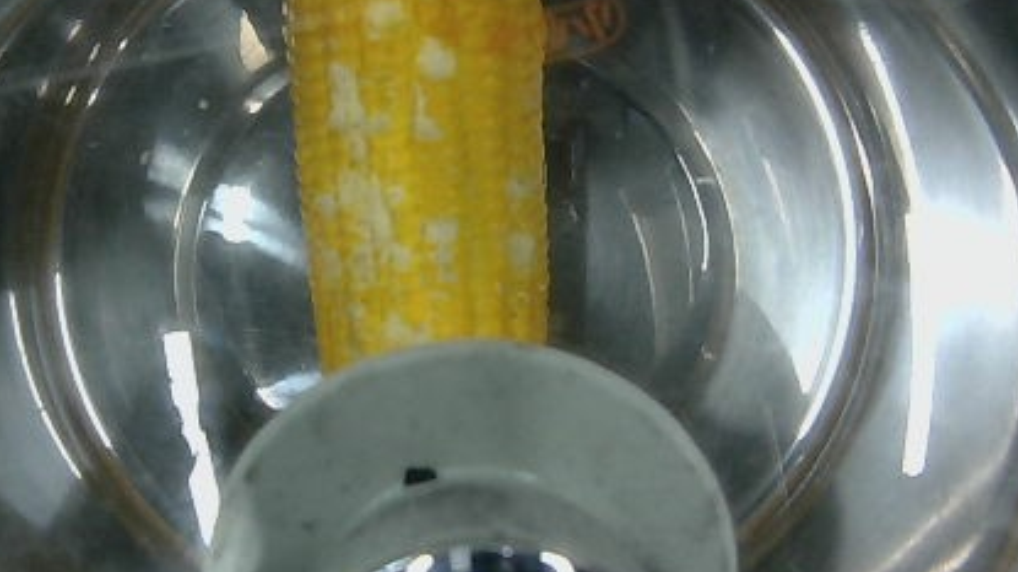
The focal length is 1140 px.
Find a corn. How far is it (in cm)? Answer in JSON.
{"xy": [415, 35], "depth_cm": 20.4}
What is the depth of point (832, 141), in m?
0.253
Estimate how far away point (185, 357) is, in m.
0.283
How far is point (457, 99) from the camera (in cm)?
20.8
